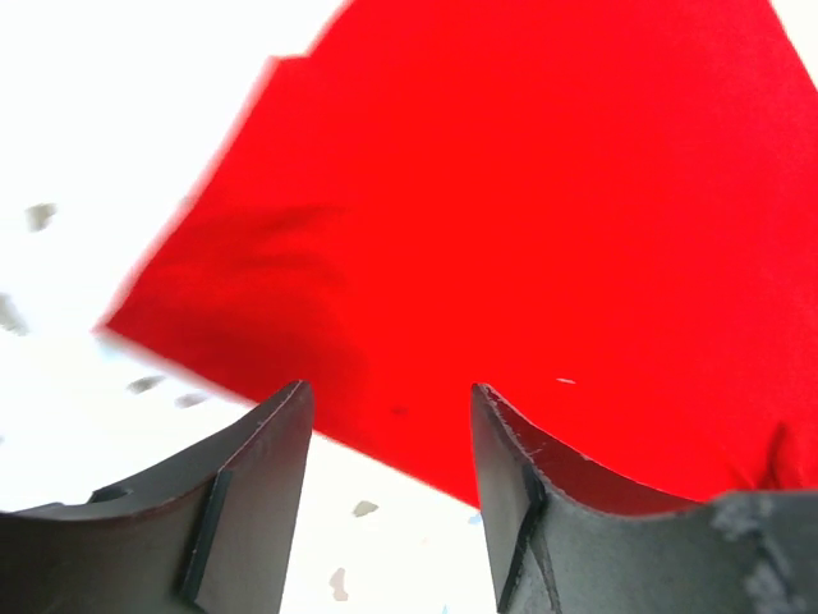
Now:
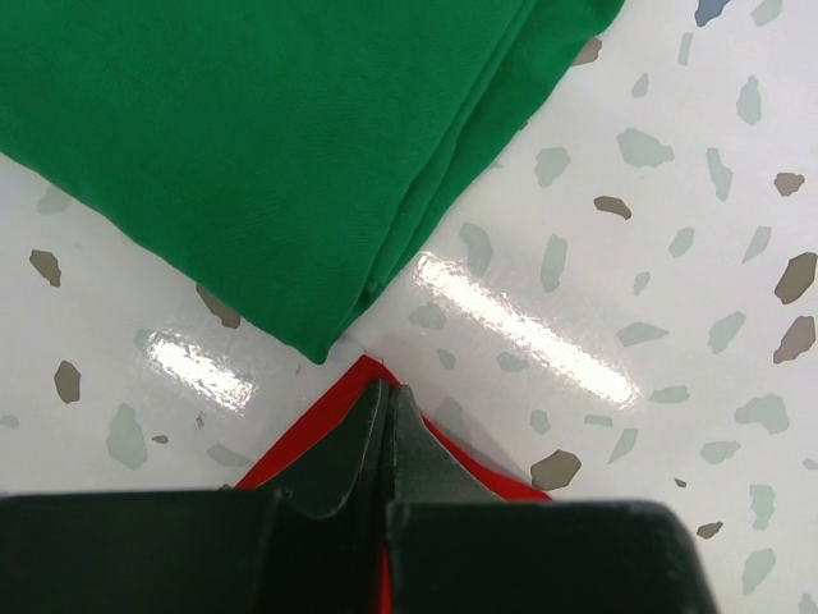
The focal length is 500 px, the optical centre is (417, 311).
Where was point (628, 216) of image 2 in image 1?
out of view
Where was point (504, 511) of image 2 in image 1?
on the gripper
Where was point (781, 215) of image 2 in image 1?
out of view
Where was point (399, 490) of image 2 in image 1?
on the gripper
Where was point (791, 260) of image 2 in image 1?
out of view
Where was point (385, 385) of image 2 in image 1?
on the gripper
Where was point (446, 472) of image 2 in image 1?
on the gripper
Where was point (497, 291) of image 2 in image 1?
out of view
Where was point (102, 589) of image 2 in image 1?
on the gripper
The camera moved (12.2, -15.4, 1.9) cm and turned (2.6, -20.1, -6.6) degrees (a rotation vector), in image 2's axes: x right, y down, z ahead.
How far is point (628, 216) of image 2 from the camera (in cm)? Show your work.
In image 1: out of view, so can't triangulate
Estimated depth ≈ 17.1 cm
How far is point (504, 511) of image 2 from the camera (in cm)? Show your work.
In image 1: it moves with the camera, so can't triangulate
Estimated depth ≈ 3.3 cm
